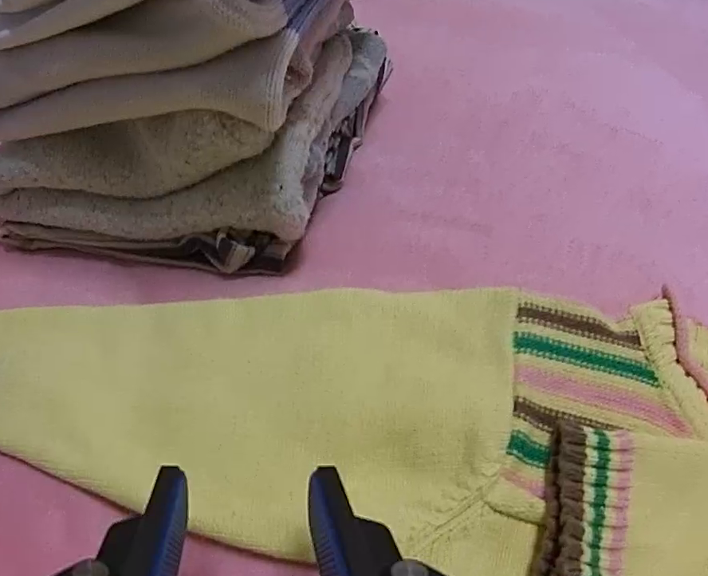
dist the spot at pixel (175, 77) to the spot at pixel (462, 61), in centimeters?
Just about 31.9cm.

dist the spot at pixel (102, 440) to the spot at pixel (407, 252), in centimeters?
Just about 18.0cm.

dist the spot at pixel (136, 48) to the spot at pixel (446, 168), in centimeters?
Just about 20.1cm.

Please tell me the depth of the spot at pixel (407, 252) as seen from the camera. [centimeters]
Around 26.3cm.

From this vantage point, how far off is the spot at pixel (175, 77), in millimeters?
It's about 195mm away.

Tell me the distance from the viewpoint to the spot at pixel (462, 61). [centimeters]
The spot at pixel (462, 61) sits about 42.5cm away.

